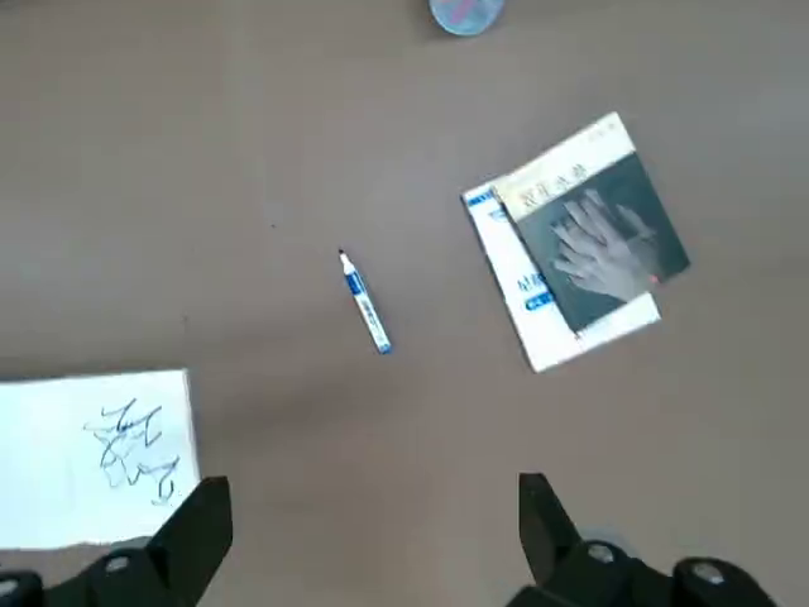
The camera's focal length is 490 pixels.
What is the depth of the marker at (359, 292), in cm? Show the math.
True size ≈ 13.7 cm
Edge pixels: (340, 249), (386, 351)
Size in the image = √((386 - 340)² + (351 - 249)²) = 112 px
Depth = focal length × true size / size in the image = 490 × 13.7 / 112 = 59.9 cm
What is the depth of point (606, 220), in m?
0.580
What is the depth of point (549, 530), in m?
0.107
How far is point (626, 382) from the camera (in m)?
0.631
